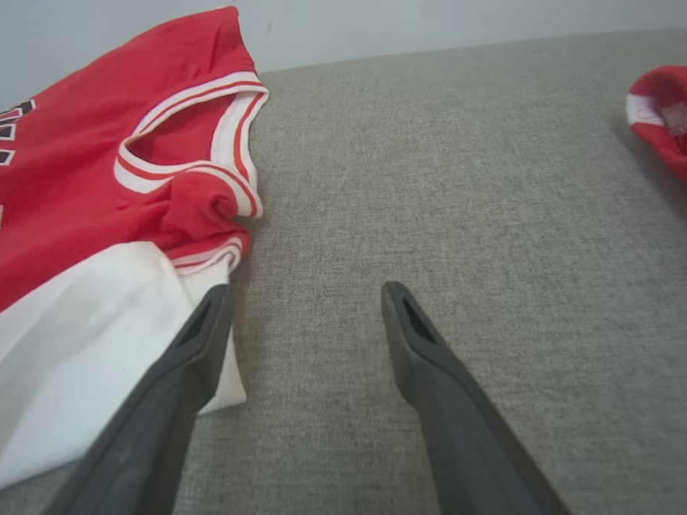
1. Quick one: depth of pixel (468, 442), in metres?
0.066 m
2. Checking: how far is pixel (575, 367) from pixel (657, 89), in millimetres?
138 mm
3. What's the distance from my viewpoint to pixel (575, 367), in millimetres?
109 mm
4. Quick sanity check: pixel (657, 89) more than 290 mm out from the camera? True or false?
false
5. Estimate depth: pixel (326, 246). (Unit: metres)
0.149 m
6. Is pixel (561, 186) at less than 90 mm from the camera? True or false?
false
